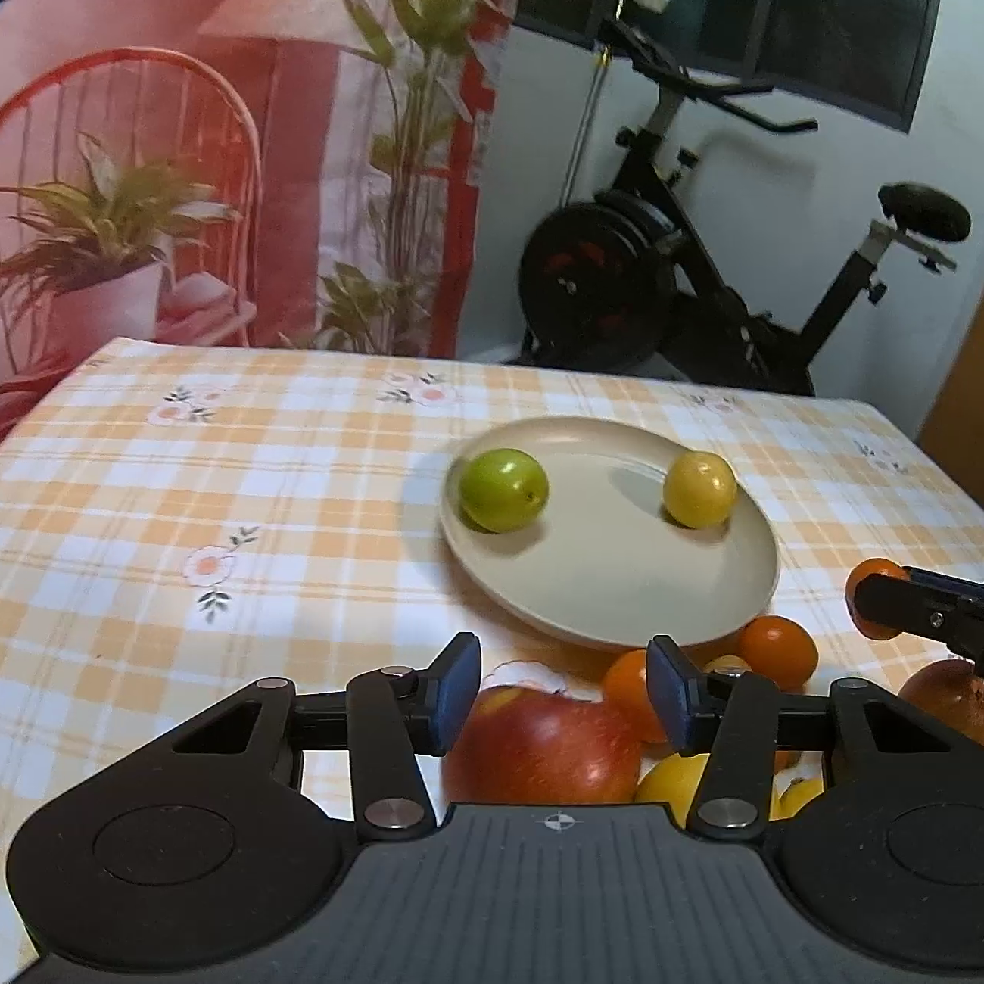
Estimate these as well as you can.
Give your best guess for how wide the green fruit at (x=502, y=487) is.
[a] 0.08 metres
[b] 0.02 metres
[c] 0.05 metres
[d] 0.03 metres
[c]
Pick the farther one: the cream plate or the red apple at (x=527, y=746).
[a] the cream plate
[b] the red apple
[a]
